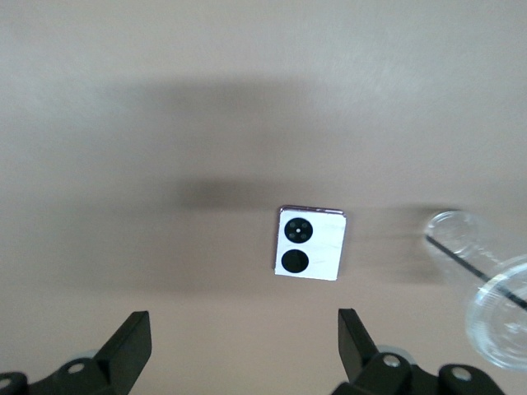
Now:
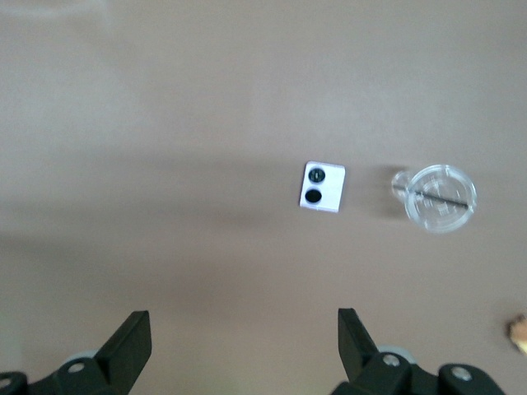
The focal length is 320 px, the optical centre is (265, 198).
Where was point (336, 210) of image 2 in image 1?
[334, 277]
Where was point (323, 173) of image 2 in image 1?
[308, 225]
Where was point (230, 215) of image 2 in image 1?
[173, 290]
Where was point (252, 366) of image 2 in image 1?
out of view
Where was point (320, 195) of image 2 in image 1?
[307, 259]
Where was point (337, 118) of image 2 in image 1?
[326, 132]
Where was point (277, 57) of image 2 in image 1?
[209, 30]
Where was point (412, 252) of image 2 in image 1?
[455, 326]
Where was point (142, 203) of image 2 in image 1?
[38, 281]
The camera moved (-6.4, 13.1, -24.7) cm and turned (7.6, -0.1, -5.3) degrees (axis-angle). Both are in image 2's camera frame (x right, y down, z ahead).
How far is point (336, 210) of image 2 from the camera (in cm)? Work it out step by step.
Match in image 1: (334, 277)
Lens distortion: small
Corrected for the turn = (334, 277) rotated by (-7.6, 0.1, 5.3) degrees = (328, 330)
Parallax in y = 330 − 210 = 120 px
Pixels from centre = 330 − 198 = 132 px
Depth = (focal length × move down − pixels from centre × move ahead) / parallax = (320 × 13.1 − 132 × (-24.7)) / 120 = (4192 − (-3260.4)) / 120 = 7452.4 / 120 = 62.1 cm
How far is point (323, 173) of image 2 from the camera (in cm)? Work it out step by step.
Match in image 1: (308, 225)
Lens distortion: small
Corrected for the turn = (308, 225) rotated by (-7.6, 0.1, 5.3) degrees = (305, 272)
Parallax in y = 272 − 173 = 99 px
Pixels from centre = 272 − 198 = 74 px
Depth = (focal length × move down − pixels from centre × move ahead) / parallax = (320 × 13.1 − 74 × (-24.7)) / 99 = (4192 − (-1827.8)) / 99 = 6019.8 / 99 = 60.8 cm
